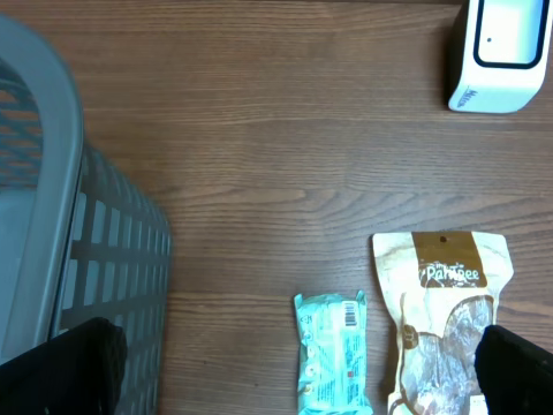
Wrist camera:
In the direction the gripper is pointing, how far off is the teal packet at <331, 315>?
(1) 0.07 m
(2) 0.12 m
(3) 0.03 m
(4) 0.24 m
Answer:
4
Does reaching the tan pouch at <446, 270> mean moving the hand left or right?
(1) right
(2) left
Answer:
1
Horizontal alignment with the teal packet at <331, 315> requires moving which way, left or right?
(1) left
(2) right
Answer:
2
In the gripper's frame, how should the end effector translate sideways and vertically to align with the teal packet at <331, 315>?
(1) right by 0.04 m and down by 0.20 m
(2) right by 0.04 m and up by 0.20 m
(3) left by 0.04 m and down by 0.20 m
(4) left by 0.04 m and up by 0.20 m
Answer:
1
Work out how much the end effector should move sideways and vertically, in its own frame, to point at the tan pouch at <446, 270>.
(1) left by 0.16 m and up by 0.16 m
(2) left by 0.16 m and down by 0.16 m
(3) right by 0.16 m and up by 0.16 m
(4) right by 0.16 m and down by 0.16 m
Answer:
4
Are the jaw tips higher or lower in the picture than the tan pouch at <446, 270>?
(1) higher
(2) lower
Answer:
2
